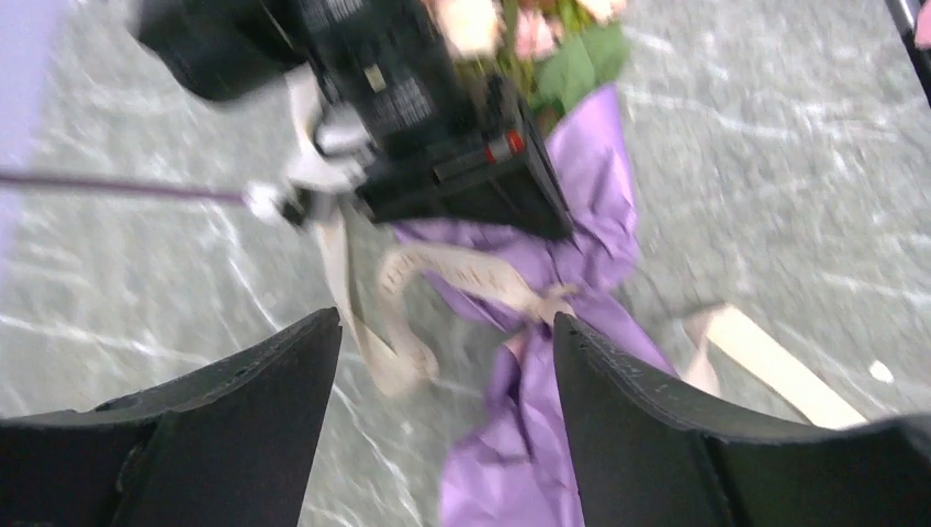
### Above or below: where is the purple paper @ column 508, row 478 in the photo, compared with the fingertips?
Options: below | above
below

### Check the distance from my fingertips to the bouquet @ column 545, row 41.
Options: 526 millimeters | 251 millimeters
251 millimeters

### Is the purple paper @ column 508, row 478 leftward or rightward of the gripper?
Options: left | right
right

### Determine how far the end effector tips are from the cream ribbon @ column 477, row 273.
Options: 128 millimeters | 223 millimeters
128 millimeters

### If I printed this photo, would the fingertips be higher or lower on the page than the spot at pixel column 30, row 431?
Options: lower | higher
higher

